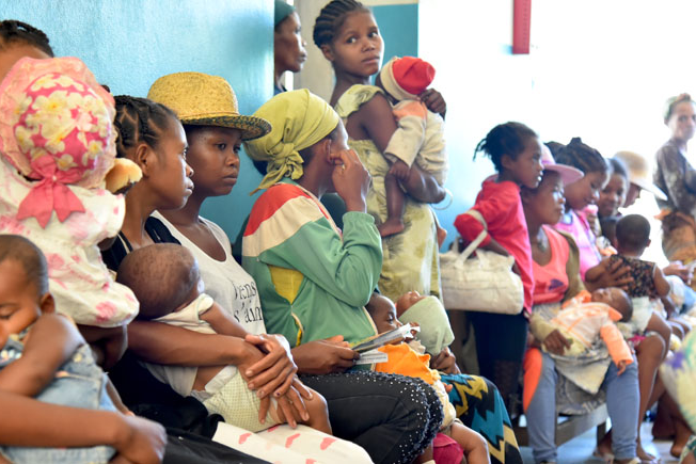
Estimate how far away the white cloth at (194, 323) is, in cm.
250.0
